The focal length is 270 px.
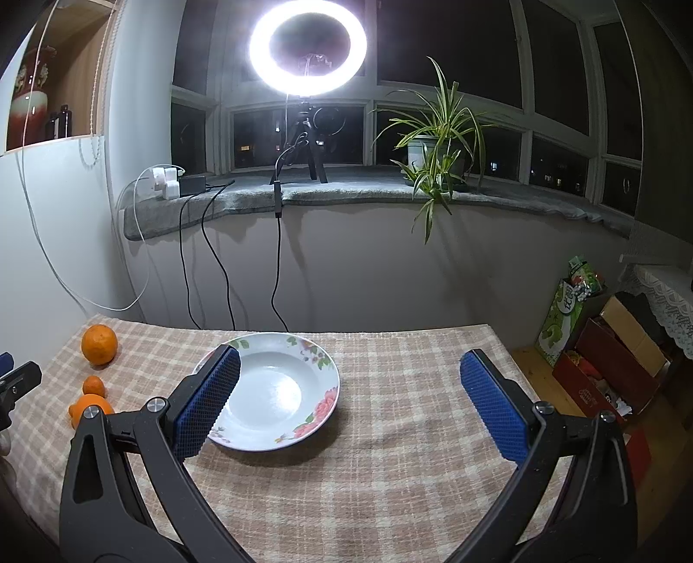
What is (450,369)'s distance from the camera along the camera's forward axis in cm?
32.9

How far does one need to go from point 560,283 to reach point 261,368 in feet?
2.548

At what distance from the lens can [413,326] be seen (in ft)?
2.061

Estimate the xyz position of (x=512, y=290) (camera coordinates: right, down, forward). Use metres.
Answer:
(0.428, 0.046, 0.601)

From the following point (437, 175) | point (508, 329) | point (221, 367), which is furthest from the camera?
point (508, 329)

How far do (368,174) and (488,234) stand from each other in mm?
415

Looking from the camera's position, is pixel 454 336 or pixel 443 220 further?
pixel 443 220

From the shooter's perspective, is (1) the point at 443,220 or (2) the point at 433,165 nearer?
(2) the point at 433,165

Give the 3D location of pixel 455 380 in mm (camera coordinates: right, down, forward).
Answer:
(141, 140, 310)

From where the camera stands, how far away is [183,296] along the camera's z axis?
56.9 centimetres

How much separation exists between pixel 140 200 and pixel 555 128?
1.978 meters

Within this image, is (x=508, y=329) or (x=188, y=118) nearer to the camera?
(x=508, y=329)

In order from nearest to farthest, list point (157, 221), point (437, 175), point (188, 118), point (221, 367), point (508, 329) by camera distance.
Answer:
point (221, 367) → point (437, 175) → point (157, 221) → point (508, 329) → point (188, 118)

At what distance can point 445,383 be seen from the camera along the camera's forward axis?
30.7cm

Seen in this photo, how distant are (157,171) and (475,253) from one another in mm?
733

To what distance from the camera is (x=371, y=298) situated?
1.929 feet

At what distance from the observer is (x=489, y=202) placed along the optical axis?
49.5cm

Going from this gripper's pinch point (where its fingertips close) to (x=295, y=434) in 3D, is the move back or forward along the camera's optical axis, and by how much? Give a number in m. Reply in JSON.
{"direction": "forward", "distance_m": 0.088}

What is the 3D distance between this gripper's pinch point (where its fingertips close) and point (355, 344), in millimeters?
265

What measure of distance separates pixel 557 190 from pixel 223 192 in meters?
1.757

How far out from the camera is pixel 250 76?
94.1cm

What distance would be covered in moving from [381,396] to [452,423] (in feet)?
0.302

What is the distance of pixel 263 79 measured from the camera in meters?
0.454

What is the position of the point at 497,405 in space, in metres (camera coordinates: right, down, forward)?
(0.051, 0.046, 0.074)

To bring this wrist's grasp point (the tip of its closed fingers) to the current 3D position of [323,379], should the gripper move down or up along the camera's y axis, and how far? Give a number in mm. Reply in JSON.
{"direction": "down", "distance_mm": 86}

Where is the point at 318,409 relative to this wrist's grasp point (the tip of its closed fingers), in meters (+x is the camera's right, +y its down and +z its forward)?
(-0.032, 0.105, 0.119)

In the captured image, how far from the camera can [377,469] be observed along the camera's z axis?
206 millimetres
